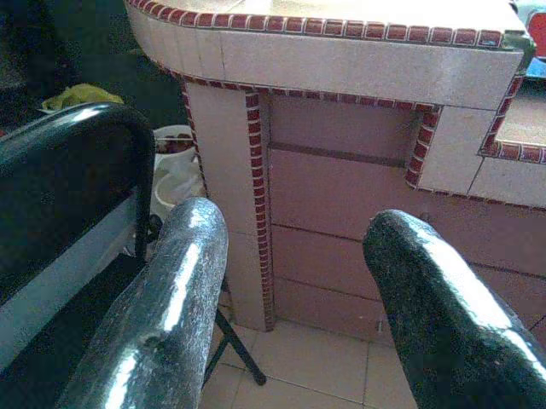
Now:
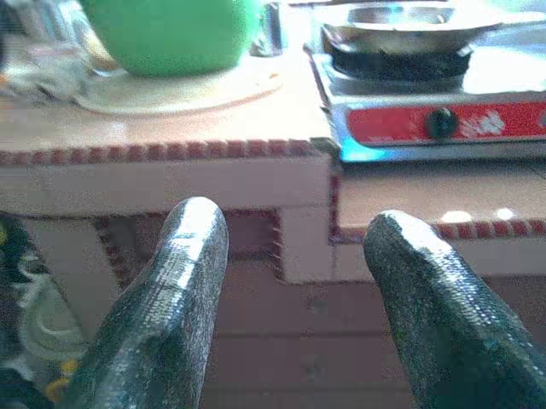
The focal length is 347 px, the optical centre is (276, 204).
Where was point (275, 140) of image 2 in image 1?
[465, 29]
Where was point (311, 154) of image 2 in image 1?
[503, 49]
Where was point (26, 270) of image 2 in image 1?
hidden
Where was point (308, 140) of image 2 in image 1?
[502, 32]
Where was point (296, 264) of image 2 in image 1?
[435, 169]
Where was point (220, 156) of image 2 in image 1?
[400, 39]
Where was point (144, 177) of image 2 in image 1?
[316, 53]
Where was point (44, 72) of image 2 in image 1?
out of view
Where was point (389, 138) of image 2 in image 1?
out of view
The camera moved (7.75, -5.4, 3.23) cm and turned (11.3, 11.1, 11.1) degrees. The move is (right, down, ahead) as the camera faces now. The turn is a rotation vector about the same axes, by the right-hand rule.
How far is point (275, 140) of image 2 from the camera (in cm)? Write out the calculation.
Same point in image 1: (465, 29)
Lens distortion: small
Corrected for the turn = (465, 29) rotated by (-11.3, -11.1, -11.1) degrees = (350, 95)
Parallax in x = 350 - 275 = 75 px
Pixels from centre = 350 - 276 = 74 px
Depth = (focal length × move right - pixels from centre × move ahead) / parallax = (347 × 7.75 - 74 × 3.23) / 75 = (2689.25 - 239.02) / 75 = 2450.23 / 75 = 32.7 cm
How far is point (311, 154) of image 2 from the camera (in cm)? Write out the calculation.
Same point in image 1: (503, 49)
Lens distortion: small
Corrected for the turn = (503, 49) rotated by (-11.3, -11.1, -11.1) degrees = (384, 107)
Parallax in x = 384 - 311 = 73 px
Pixels from centre = 384 - 276 = 108 px
Depth = (focal length × move right - pixels from centre × move ahead) / parallax = (347 × 7.75 - 108 × 3.23) / 73 = (2689.25 - 348.84) / 73 = 2340.41 / 73 = 32.1 cm
